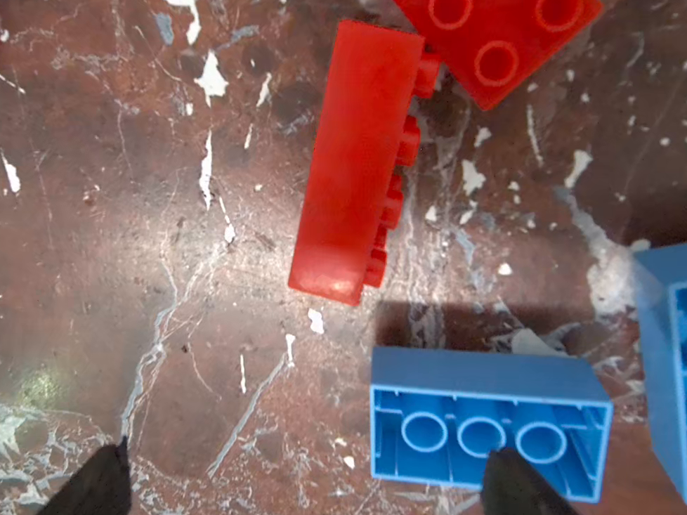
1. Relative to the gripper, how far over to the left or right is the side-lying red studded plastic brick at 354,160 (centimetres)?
right by 1.4
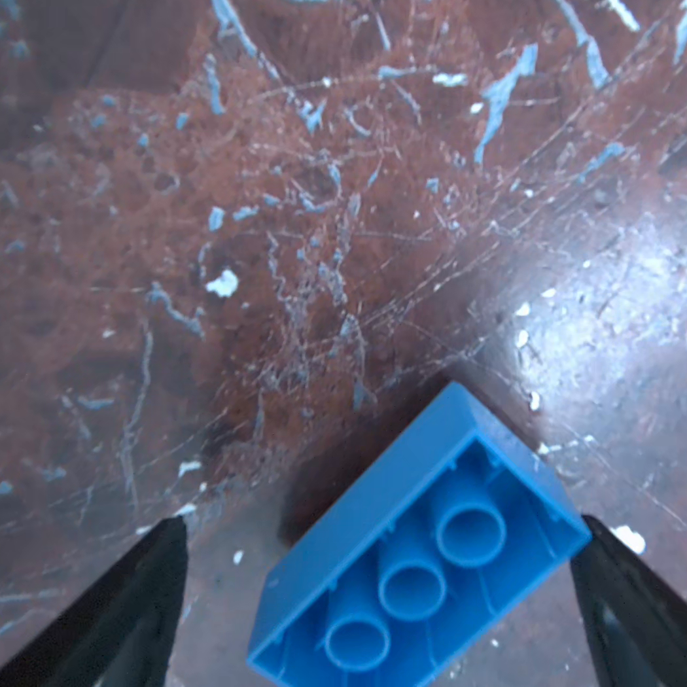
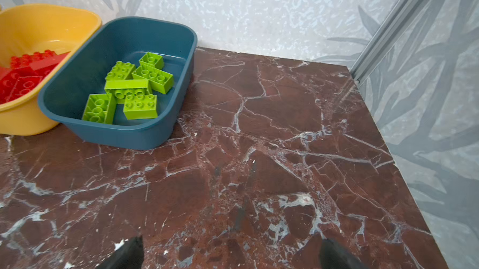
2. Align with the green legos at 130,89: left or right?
left
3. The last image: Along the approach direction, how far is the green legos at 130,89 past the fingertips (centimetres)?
24.2
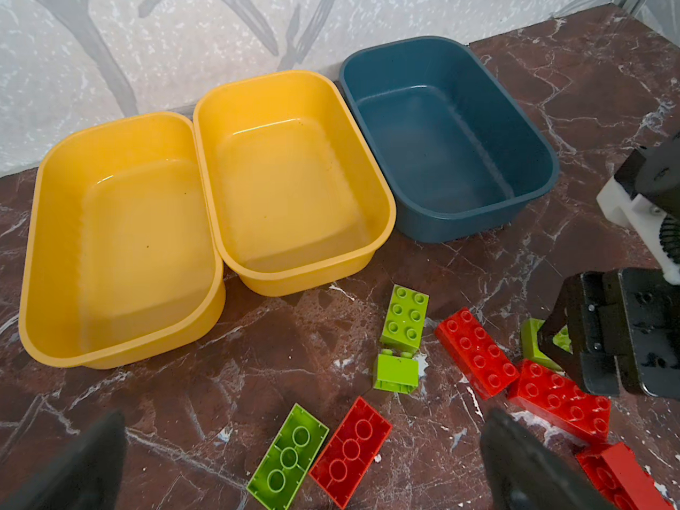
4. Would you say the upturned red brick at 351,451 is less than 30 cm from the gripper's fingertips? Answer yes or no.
yes
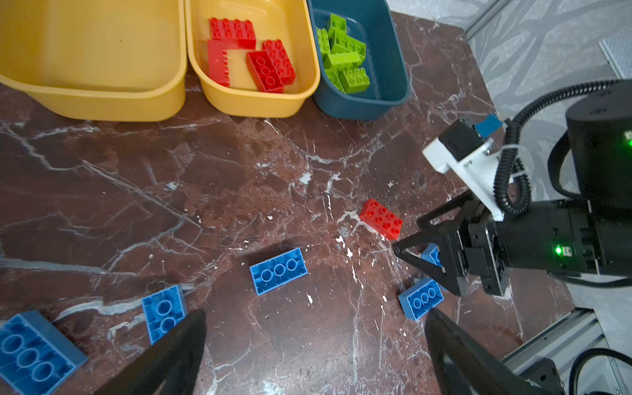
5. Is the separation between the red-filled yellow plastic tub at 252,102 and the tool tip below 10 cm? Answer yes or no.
no
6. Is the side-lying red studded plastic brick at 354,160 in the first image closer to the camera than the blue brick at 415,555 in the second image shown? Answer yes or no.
no
